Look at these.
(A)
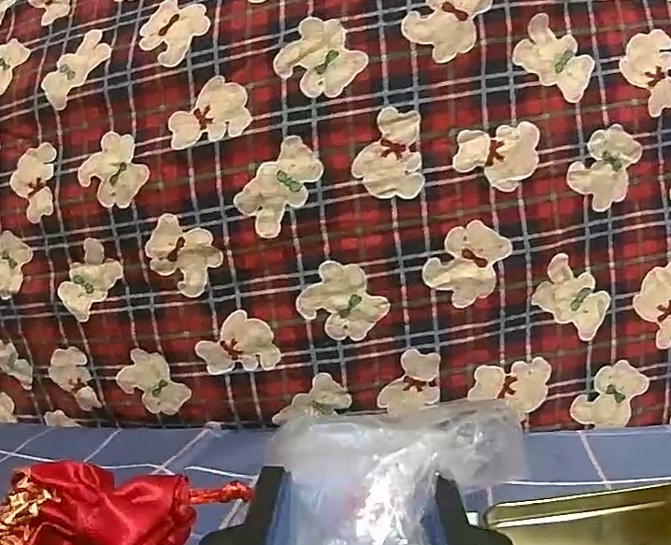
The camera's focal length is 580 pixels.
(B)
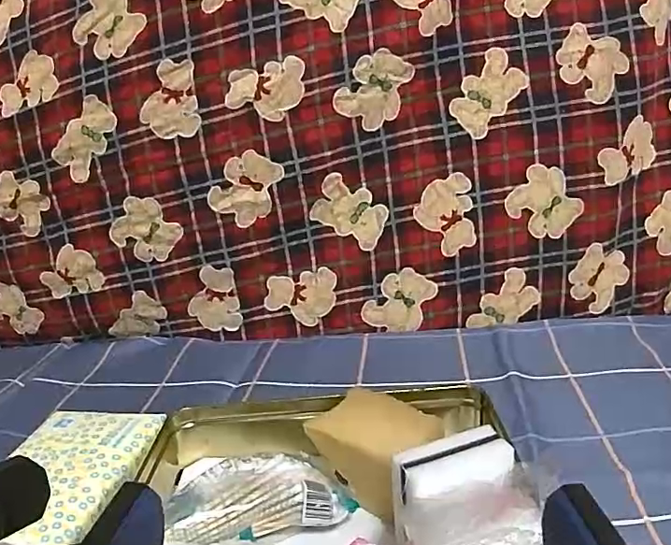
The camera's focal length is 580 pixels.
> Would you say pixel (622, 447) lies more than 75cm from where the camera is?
no
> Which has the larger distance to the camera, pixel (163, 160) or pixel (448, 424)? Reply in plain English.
My answer is pixel (163, 160).
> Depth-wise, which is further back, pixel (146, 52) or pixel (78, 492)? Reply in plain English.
Pixel (146, 52) is further away.
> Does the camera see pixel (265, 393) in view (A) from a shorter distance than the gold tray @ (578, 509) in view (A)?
no
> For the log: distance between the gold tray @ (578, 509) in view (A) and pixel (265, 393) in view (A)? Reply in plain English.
That's roughly 31.8cm.
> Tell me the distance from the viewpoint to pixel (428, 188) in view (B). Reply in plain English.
It's roughly 53.2cm from the lens.
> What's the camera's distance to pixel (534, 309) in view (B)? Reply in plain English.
Roughly 55.6cm.
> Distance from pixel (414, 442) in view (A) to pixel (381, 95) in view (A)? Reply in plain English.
37.8cm
